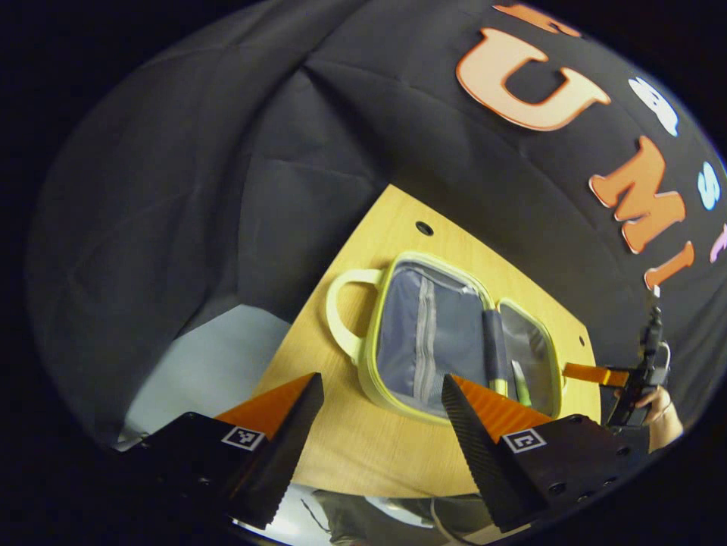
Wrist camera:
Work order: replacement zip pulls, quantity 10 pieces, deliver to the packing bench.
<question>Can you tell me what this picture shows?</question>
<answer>A gripper with black and orange jaws reaches toward an open yellow-rimmed case on a wooden surface, with big letters on a dark cloth backdrop behind it.</answer>
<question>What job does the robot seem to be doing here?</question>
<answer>Handling or packing an open case</answer>
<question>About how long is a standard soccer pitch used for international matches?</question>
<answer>About 105 metres</answer>
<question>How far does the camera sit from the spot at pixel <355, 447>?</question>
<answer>I'd estimate 20.9 centimetres.</answer>
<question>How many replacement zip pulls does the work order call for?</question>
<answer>The work order calls for 10 pieces.</answer>
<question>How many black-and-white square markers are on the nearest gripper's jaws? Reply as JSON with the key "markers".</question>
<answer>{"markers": 2}</answer>
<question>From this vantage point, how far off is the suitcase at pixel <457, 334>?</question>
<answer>36.0 centimetres, roughly.</answer>
